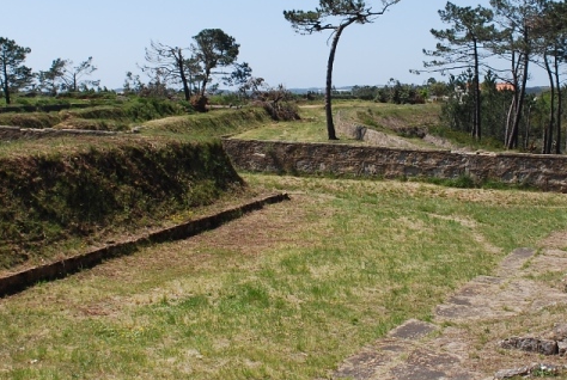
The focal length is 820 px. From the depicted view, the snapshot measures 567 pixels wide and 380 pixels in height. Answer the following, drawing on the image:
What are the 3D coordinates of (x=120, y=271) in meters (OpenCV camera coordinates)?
(-2.31, 1.14, 12.00)

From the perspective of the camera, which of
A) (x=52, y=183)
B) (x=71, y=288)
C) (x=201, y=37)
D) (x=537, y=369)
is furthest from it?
(x=201, y=37)

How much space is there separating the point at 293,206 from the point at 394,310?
873 centimetres

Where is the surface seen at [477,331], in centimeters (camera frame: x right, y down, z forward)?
(206, 149, 870)

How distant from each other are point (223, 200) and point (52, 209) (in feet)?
16.7

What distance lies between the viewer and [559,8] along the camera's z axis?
38486mm

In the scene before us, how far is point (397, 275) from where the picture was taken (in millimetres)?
11540

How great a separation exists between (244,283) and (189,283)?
76 cm

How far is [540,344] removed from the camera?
25.2ft

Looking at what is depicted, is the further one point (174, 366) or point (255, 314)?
point (255, 314)

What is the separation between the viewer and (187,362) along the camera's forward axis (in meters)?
7.86

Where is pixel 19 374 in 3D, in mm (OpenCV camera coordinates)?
(-2243, 1561, 7341)

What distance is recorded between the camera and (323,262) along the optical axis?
1244 centimetres

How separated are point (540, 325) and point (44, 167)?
8.60 meters

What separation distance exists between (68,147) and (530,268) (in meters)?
8.20

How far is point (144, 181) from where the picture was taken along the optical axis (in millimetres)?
15723

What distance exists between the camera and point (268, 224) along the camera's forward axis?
16244mm

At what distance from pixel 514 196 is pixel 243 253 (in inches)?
342

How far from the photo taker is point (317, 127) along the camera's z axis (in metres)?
37.2

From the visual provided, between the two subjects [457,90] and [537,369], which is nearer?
[537,369]

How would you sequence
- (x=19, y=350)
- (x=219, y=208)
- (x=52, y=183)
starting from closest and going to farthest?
1. (x=19, y=350)
2. (x=52, y=183)
3. (x=219, y=208)

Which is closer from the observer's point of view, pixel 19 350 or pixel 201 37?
pixel 19 350

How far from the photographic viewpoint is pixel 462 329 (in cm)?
890
